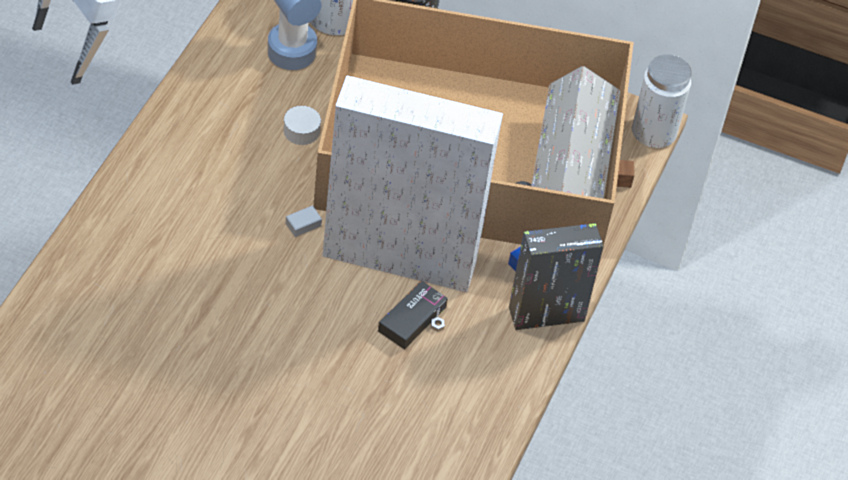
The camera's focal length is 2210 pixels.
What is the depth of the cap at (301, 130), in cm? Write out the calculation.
Physical size: about 5.5 cm
Endpoints: (300, 144), (303, 106)
Size in the image = sqrt((303 - 300)^2 + (144 - 106)^2) = 38 px
Distance from the camera = focal length * physical size / size in the image = 2210 * 5.5 / 38 = 319.9 cm
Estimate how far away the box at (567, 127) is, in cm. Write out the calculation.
Physical size: about 10.0 cm
Endpoints: (542, 123), (612, 135)
Size in the image = sqrt((612 - 542)^2 + (135 - 123)^2) = 71 px
Distance from the camera = focal length * physical size / size in the image = 2210 * 10.0 / 71 = 311.3 cm
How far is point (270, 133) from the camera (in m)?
3.11
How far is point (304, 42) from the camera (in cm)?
317.4
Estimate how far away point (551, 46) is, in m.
3.14
